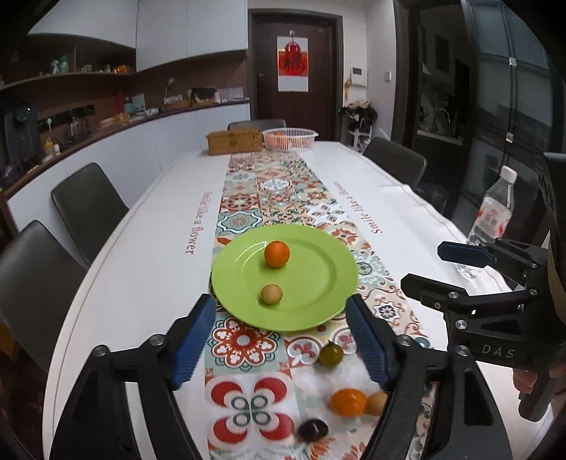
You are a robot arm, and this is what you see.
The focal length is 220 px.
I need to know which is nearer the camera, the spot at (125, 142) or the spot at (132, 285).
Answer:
the spot at (132, 285)
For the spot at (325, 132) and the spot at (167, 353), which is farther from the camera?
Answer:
the spot at (325, 132)
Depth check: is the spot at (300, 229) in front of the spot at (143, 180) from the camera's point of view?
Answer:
yes
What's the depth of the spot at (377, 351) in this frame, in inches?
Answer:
2.8 in
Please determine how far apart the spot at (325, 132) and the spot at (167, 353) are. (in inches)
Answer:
102.8 in
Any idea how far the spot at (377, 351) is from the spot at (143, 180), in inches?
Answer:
69.5 in
